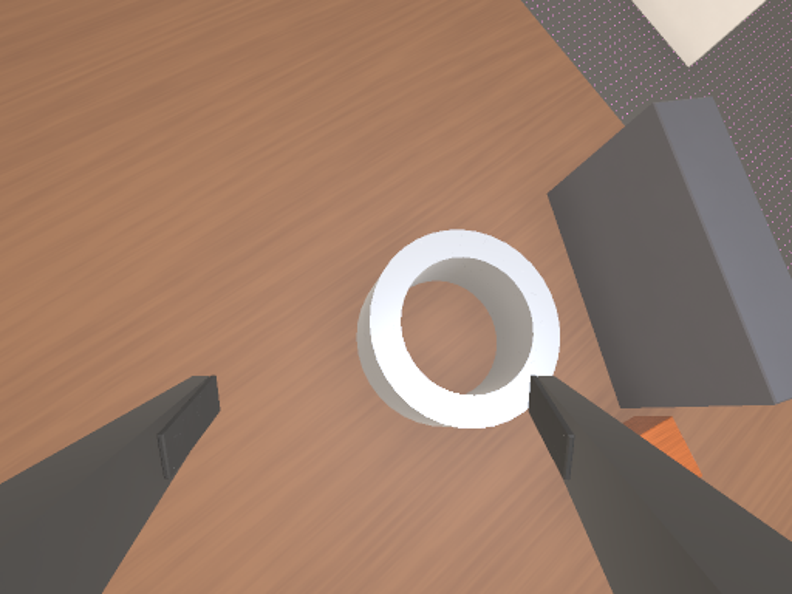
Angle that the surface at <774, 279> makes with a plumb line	90°
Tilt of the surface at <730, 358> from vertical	0°
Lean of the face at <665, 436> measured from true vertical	90°
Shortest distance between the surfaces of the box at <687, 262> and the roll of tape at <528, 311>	5.4 cm
